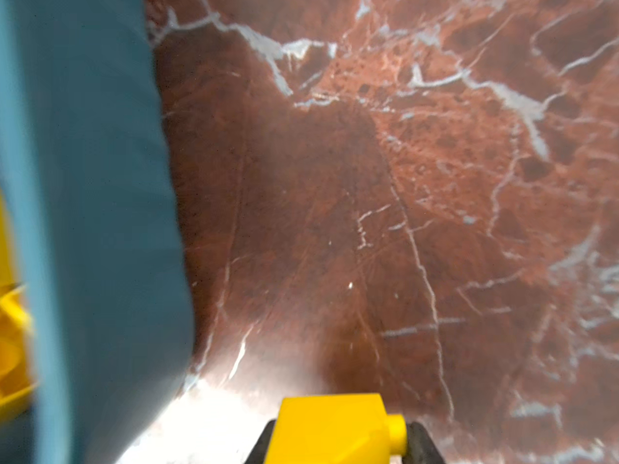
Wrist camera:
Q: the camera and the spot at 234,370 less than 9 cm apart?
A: no
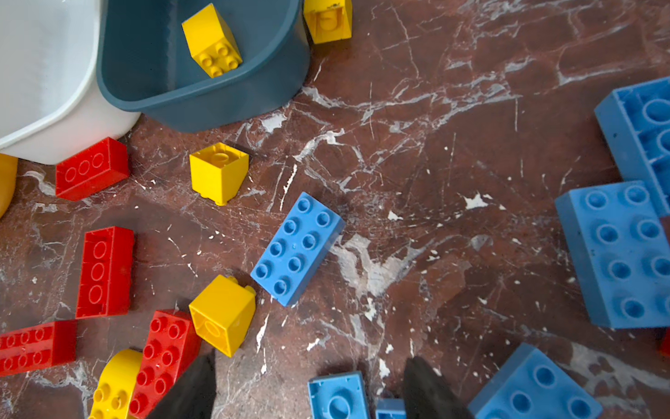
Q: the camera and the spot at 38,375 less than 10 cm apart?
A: no
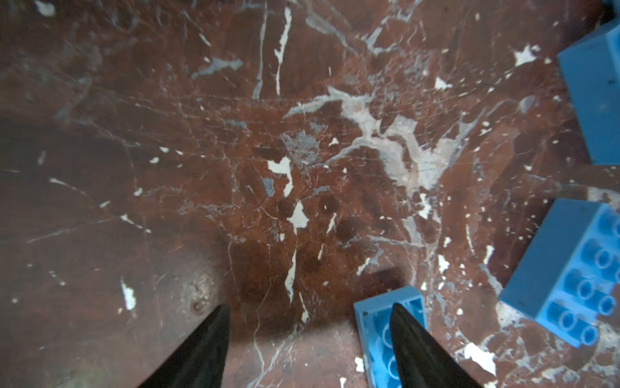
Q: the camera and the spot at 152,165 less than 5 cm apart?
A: no
